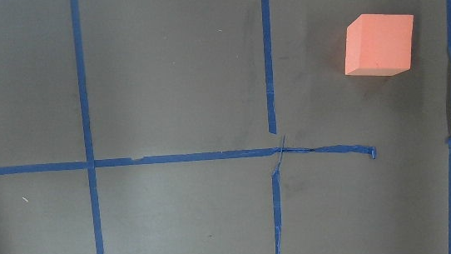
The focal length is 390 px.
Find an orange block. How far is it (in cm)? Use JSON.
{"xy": [380, 44], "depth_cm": 43.7}
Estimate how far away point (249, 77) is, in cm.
50.1
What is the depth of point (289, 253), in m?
0.53
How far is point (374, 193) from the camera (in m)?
0.52
